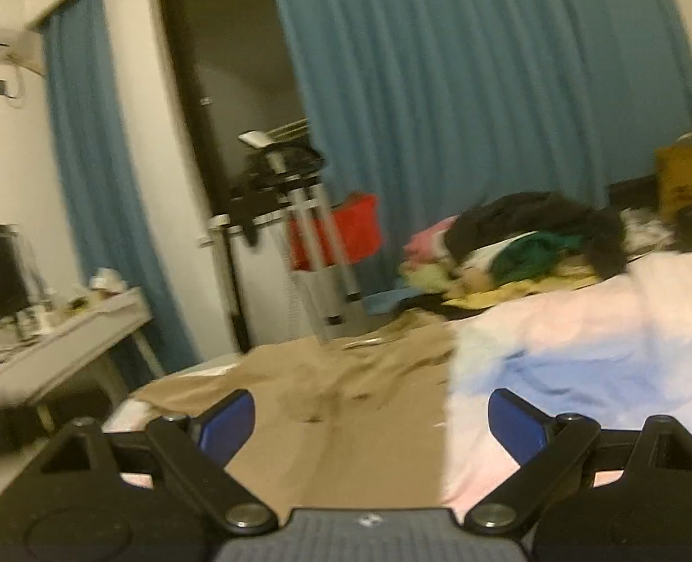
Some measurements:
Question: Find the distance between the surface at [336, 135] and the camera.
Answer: Somewhere near 5.1 feet.

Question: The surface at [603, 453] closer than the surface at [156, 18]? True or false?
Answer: true

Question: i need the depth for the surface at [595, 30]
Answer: Looks like 4.2 feet.

